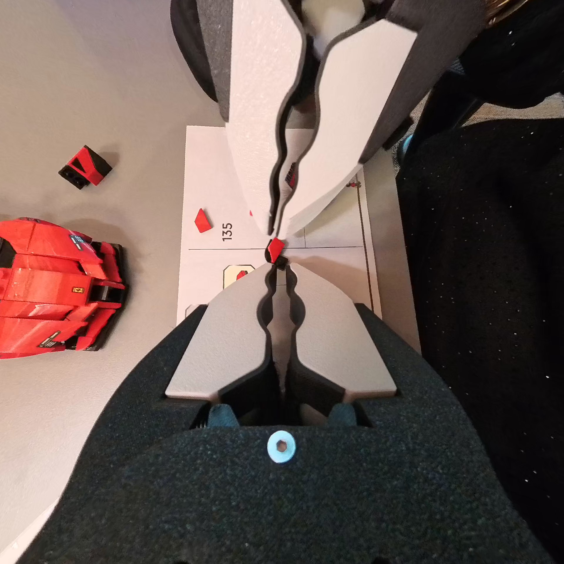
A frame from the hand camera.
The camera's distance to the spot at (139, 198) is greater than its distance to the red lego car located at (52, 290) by 3.9 cm.
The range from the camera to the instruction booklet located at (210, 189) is 16.2 cm.
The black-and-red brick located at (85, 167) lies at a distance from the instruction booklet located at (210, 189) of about 7.6 cm.
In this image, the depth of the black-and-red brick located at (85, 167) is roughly 14.8 cm.
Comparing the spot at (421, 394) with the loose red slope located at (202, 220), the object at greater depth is the loose red slope located at (202, 220).
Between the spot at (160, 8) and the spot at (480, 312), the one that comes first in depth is the spot at (480, 312).
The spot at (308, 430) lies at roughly 5.2 cm from the camera.
